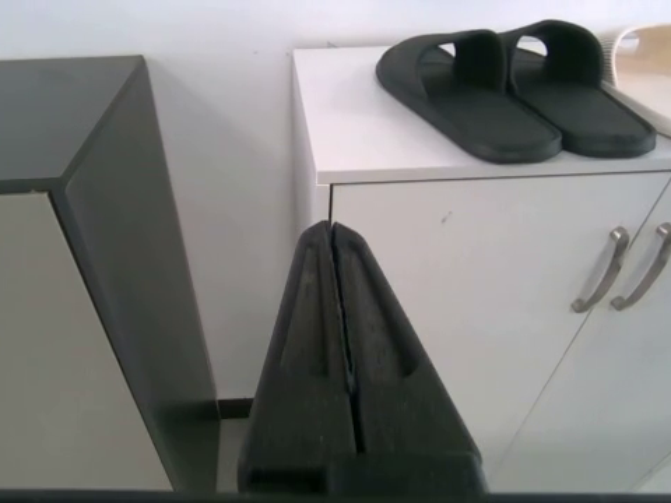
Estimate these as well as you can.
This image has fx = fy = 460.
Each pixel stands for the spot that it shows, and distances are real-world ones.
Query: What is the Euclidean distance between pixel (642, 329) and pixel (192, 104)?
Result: Approx. 61.9 cm.
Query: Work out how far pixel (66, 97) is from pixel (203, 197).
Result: Approx. 28.3 cm.
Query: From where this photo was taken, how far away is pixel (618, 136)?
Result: Approx. 39.2 cm.
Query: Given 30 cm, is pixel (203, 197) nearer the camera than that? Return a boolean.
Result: False
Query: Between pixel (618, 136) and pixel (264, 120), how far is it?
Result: Approx. 42.0 cm.
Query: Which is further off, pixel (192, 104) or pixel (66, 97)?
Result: Pixel (192, 104).
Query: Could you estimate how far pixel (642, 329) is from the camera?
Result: Approx. 55.3 cm.
